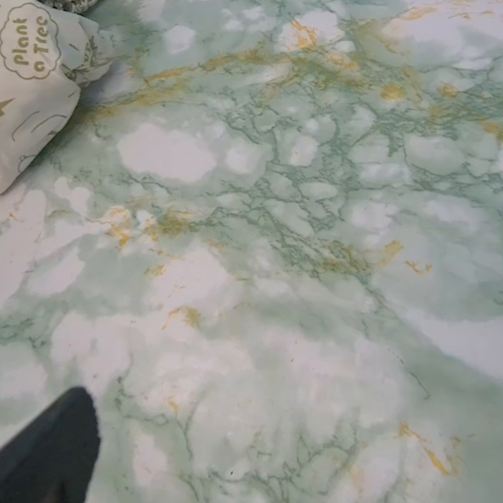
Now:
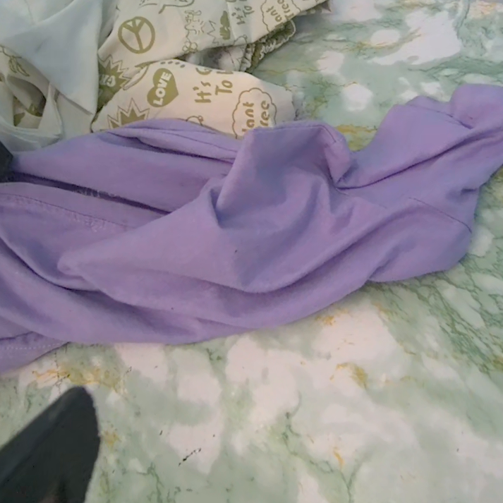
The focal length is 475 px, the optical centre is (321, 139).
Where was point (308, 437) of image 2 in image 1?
[142, 395]
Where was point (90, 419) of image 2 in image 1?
on the gripper
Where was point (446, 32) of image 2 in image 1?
out of view
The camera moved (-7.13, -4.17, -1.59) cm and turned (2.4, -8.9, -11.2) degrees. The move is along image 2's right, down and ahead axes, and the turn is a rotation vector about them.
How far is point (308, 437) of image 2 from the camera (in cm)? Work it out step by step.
Match in image 1: (142, 395)
Lens distortion: small, but non-square pixels can throw off triangulation
Depth by eye ≈ 27.4 cm
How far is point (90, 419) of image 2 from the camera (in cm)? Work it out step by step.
Match in image 1: it moves with the camera, so can't triangulate
Depth by eye ≈ 9.1 cm
